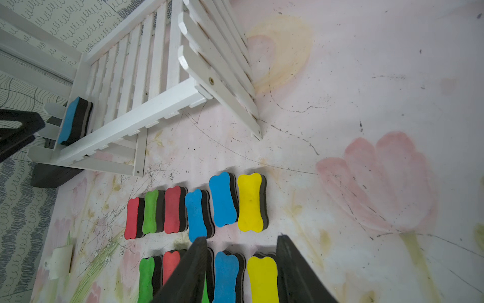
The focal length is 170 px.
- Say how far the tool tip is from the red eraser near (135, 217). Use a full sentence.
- Distance from the claw tips to the red eraser near (135, 217) is estimated at 319mm.
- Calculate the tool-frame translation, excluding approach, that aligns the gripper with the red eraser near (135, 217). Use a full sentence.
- To center the red eraser near (135, 217) on the tool axis, the gripper moves 205mm left and 172mm down.
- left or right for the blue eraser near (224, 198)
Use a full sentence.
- For alignment with the blue eraser near (224, 198), the direction of travel is left.
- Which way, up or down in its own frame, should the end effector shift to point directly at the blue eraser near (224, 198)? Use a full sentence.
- In the tool frame, the vertical direction toward the blue eraser near (224, 198) is down.
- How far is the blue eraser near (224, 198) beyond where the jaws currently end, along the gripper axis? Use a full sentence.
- The approach-axis offset between the TCP and the blue eraser near (224, 198) is 131mm.
